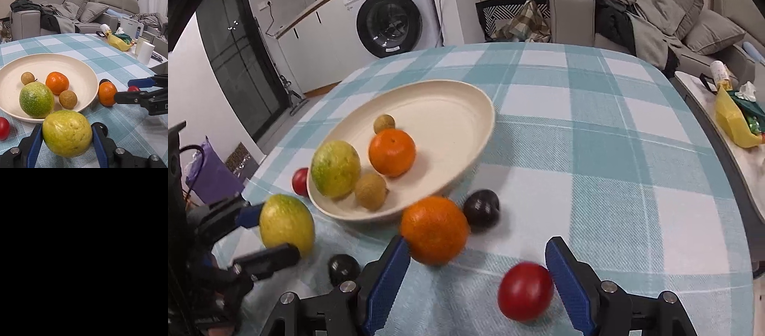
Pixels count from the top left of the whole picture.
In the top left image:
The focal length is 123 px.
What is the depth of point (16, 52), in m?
0.385
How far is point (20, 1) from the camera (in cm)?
113.1
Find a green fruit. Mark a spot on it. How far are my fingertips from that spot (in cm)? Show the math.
Where the fingertips would meet: at (67, 127), depth ≈ 13.1 cm
Green fruit: at (37, 99), depth ≈ 15.5 cm
Ahead = object depth - fingertip depth = 15.5 - 13.1 = 2.4 cm
Right of the fingertips ≈ -3.9 cm
Down from the fingertips ≈ -2.9 cm
Total distance = √(ahead² + right² + down²) = √(2.4² + (-3.9)² + (-2.9)²) = 5.4 cm
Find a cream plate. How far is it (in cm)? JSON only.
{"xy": [1, 81], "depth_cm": 23.1}
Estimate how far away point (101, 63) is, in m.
0.345
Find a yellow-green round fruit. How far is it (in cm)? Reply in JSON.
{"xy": [67, 133], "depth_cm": 9.7}
